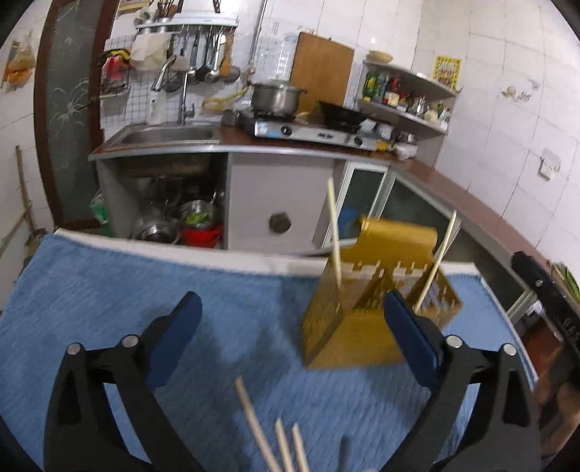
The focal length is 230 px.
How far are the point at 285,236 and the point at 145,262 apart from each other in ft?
3.451

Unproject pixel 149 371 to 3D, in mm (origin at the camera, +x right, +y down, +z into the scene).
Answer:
(-47, 46, 56)

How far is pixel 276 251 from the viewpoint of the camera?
4.574 ft

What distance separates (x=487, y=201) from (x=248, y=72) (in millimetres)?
1704

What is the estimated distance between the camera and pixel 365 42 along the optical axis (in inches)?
46.57

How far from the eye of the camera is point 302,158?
41.28 inches

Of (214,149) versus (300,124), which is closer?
(214,149)

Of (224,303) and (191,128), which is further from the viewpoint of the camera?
(191,128)

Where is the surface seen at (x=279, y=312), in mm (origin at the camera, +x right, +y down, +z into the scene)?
(-14, 104, 301)

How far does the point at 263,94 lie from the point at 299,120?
0.264 m

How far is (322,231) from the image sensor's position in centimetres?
138.4

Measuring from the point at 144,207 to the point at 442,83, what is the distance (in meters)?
2.345

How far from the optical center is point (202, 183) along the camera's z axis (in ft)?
4.338

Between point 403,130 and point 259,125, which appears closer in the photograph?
point 259,125

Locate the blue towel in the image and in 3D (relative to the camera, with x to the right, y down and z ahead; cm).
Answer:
[124, 291], at (-23.7, 8.1, 26.0)

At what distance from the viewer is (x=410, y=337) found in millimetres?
79

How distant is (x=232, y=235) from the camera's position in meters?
1.182

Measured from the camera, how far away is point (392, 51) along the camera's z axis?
1.271 m
